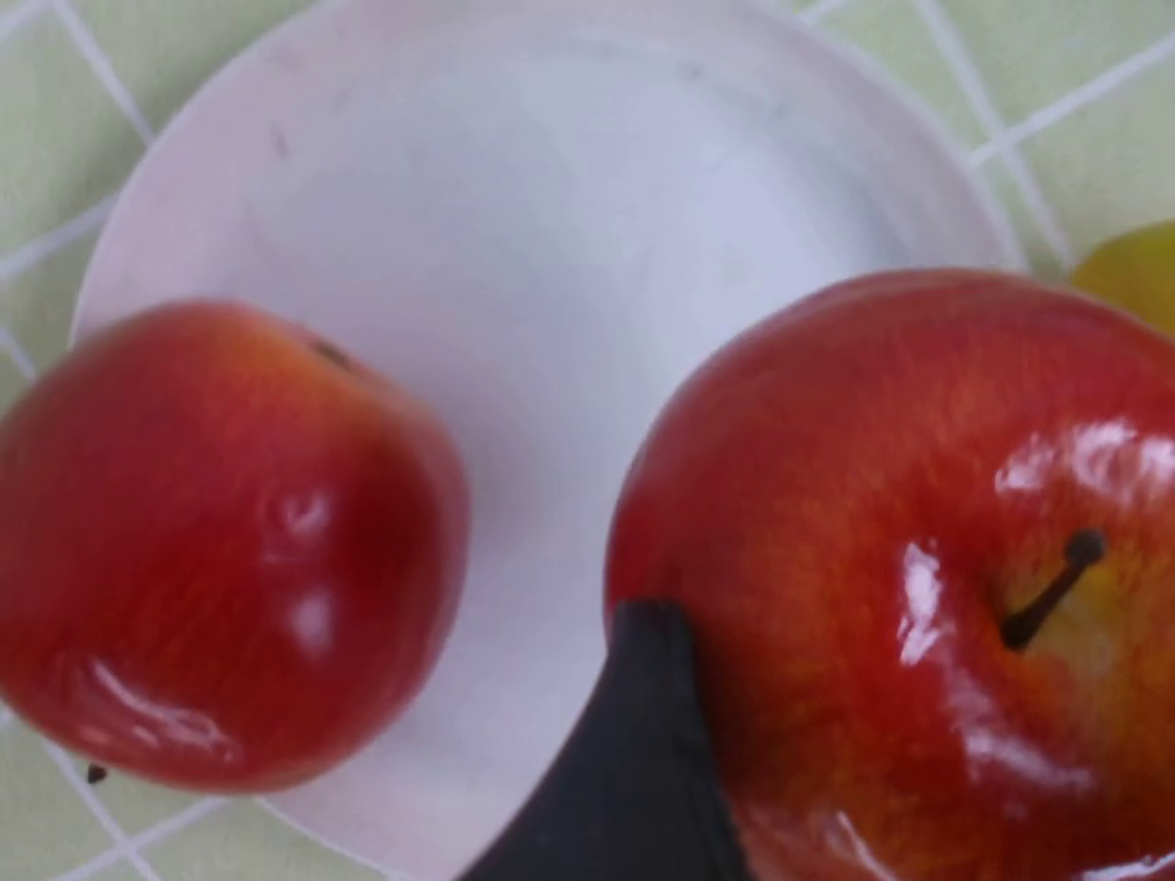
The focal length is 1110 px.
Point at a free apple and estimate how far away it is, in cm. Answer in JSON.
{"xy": [212, 542], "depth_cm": 15.7}
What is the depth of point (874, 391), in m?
0.103
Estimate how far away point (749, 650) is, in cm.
10.1
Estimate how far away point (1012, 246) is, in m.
0.206
